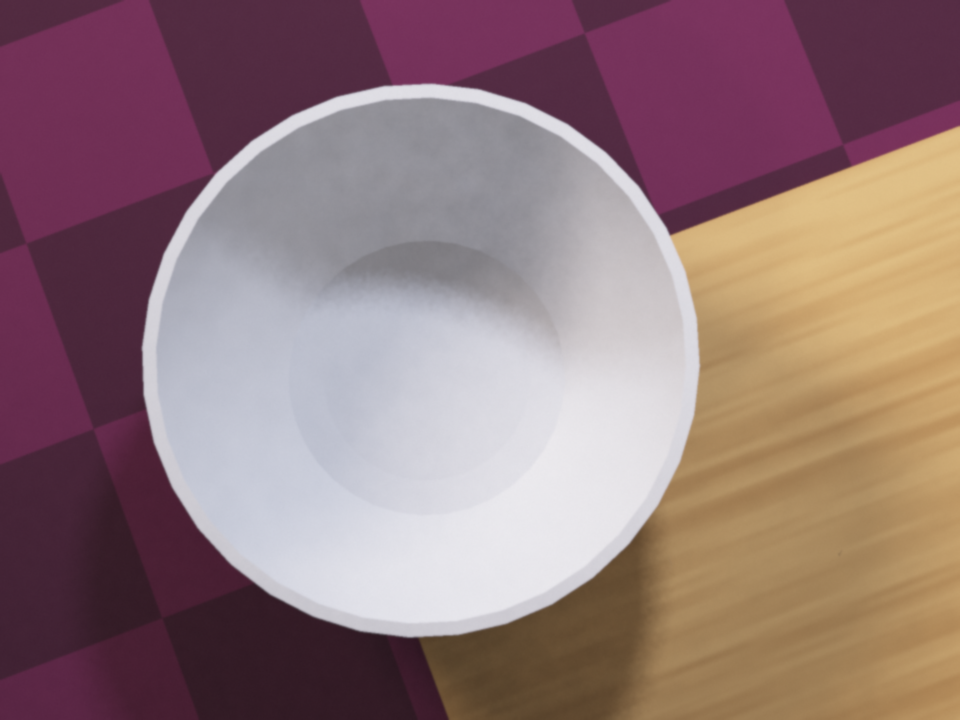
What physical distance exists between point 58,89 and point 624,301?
0.15m

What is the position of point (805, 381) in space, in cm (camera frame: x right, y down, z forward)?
(7.8, 0.5, 59.1)

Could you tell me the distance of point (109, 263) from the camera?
59.8 centimetres

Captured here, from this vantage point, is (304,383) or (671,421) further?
(304,383)

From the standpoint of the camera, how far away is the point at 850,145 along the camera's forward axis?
59.8cm

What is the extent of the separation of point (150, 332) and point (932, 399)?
18.6 cm

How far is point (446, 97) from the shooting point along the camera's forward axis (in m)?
0.56

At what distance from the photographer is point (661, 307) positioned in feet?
1.84

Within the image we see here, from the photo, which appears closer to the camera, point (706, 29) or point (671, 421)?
point (671, 421)

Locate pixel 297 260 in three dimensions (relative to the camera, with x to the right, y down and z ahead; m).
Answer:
(-0.043, -0.024, 0.585)

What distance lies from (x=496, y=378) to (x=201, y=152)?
9.1 cm

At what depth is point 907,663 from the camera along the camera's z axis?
0.58m

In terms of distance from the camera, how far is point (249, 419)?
578 mm

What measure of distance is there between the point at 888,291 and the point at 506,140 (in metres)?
0.10

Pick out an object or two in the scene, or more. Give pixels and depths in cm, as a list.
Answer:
- bowl (420,360): 58.9 cm

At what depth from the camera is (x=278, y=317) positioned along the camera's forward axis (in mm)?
586

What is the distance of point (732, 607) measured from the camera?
0.58 metres
